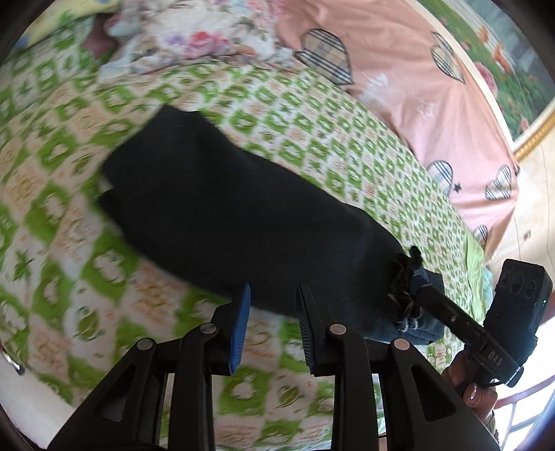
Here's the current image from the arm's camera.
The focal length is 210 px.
How far off is the point at x=286, y=255 from whoever took this picture?
~172 mm
So how far away from us is the point at x=299, y=271 in this picture?
~174 mm
Judging from the image, how far is the point at x=286, y=255 from the point at x=344, y=157?
~276 mm
Estimate the real-world distance between the point at x=302, y=170 and the point at x=446, y=166.
~649 mm
Depth comparison between the point at x=344, y=157 and the point at x=302, y=170: which is farther?
the point at x=344, y=157
Kindly provide the distance between the point at x=293, y=219 and the point at x=210, y=149.
~93 mm
In terms of depth, which comes first from the camera: the point at x=210, y=149 or the point at x=293, y=219?
the point at x=210, y=149
